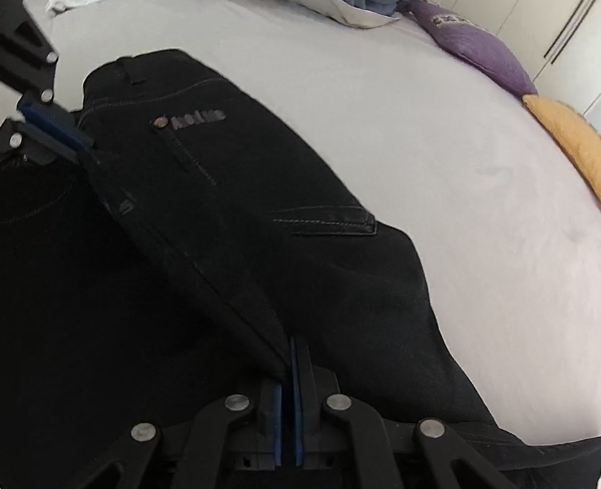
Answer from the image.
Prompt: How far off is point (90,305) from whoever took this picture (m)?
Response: 0.143 metres

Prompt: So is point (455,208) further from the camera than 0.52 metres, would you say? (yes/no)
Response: no

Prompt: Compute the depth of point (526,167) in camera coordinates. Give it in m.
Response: 0.403 metres

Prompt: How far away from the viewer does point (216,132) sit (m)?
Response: 0.226 metres

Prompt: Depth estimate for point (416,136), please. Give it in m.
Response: 0.337 metres

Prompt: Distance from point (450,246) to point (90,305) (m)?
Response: 0.291 metres

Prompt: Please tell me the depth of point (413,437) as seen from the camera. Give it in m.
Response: 0.066 metres

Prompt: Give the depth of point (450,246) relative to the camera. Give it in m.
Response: 0.264 metres

